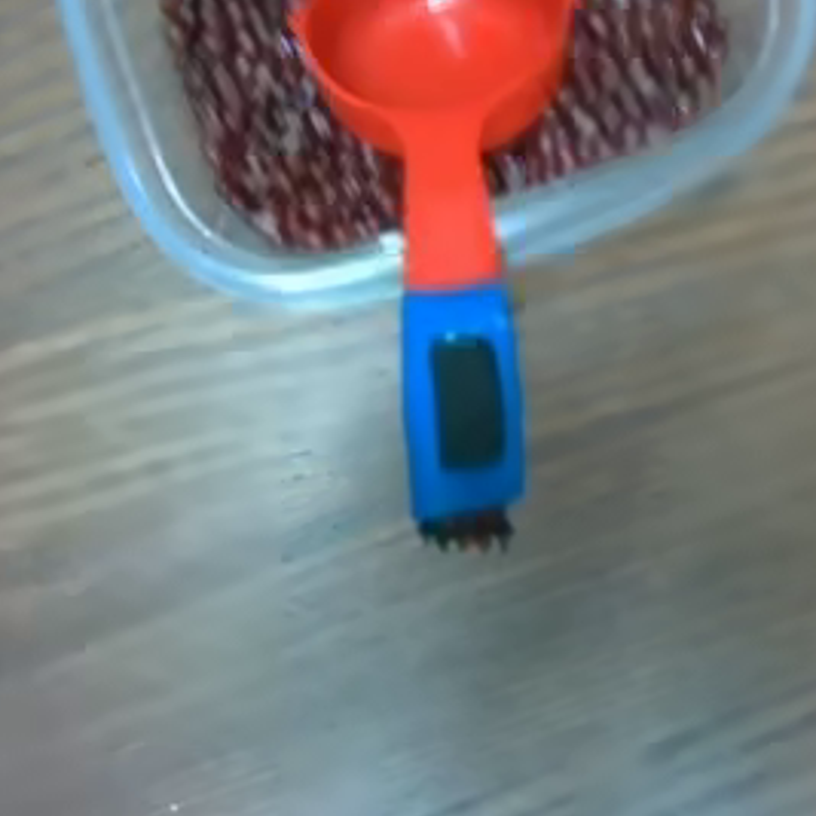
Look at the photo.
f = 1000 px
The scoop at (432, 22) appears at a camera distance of 25.5 cm.
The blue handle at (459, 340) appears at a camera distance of 19.7 cm.
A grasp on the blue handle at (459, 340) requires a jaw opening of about 2.3 cm.
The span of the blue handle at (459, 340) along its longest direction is 4.4 cm.
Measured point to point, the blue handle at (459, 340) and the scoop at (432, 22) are 9.8 cm apart.
